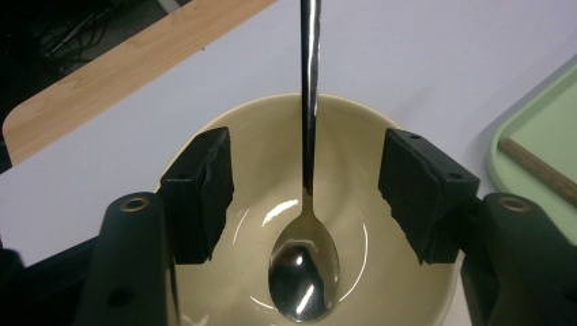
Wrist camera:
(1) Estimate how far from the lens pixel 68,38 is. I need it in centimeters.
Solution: 141cm.
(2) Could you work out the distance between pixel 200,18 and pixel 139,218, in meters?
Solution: Best guess: 0.30m.
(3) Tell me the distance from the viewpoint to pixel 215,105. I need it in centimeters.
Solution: 23cm from the camera.
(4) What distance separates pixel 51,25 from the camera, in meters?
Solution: About 1.47m.
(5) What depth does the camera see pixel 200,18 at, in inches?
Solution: 12in.
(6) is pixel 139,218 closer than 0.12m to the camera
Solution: Yes
